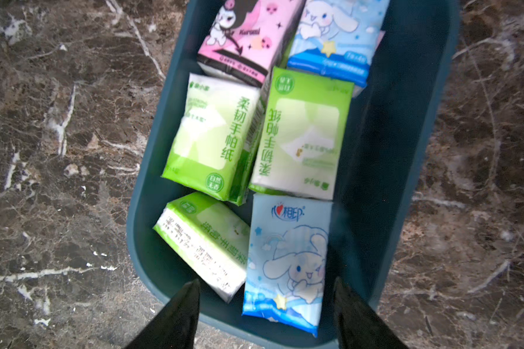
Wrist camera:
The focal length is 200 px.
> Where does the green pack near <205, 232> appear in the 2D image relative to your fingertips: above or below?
above
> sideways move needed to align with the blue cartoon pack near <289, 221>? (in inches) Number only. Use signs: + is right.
0.6
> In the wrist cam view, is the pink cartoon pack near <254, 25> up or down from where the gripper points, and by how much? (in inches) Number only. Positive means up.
4.5
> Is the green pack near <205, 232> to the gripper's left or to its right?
left
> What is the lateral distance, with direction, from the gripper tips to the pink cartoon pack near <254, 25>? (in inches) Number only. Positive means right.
-0.3
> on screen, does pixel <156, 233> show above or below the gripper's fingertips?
above
